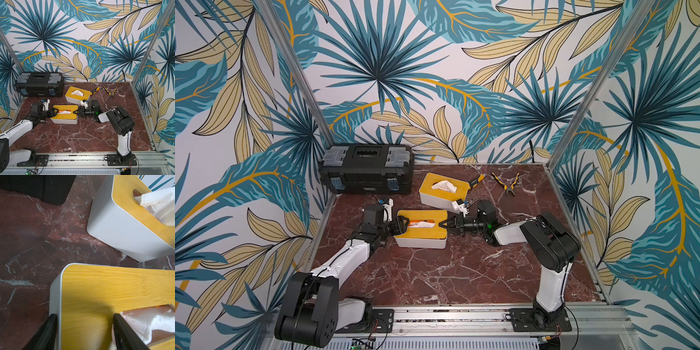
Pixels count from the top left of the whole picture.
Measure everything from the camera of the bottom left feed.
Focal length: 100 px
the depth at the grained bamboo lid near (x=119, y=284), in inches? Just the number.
4.3
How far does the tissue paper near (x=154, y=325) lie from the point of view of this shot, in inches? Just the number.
4.5
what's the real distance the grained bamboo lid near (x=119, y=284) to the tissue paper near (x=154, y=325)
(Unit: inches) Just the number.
2.4
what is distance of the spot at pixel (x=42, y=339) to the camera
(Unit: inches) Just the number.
2.5
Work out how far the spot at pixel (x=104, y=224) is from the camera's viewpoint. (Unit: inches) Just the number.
7.7
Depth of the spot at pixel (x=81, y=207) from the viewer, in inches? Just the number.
9.8
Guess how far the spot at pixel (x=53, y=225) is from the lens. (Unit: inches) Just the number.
7.8
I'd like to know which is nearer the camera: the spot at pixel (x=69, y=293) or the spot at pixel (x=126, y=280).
spot at pixel (x=69, y=293)
